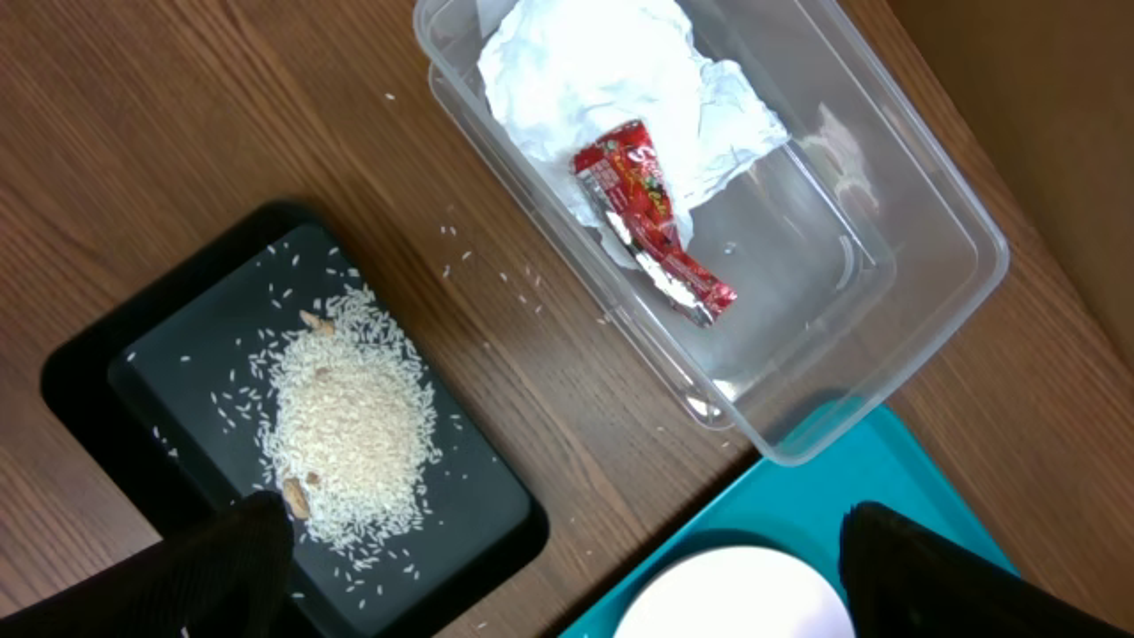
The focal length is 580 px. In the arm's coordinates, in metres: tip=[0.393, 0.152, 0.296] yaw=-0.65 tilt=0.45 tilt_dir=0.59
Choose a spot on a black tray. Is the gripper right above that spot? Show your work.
Black tray: at (128, 397)
Where the gripper would land: (500, 358)
Error right in the image ≈ -0.235 m
Error up in the image ≈ -0.024 m
Image right, in the arm's axes = (cos(yaw), sin(yaw)) = (cos(-0.65), sin(-0.65)) = (0.796, -0.605)
Image up, in the arm's axes = (-sin(yaw), cos(yaw)) = (0.605, 0.796)
Move = error right × image right + error up × image up = -0.235 × (0.796, -0.605) + (-0.024) × (0.605, 0.796) = (-0.202, 0.123) m
Target = tip + move = (0.393, 0.152) + (-0.202, 0.123) = (0.191, 0.275) m
Length of the move = √((-0.202)² + 0.123²) = 0.237 m
Lined up (within 0.02 m)? 0.237 ≥ 0.02, so no
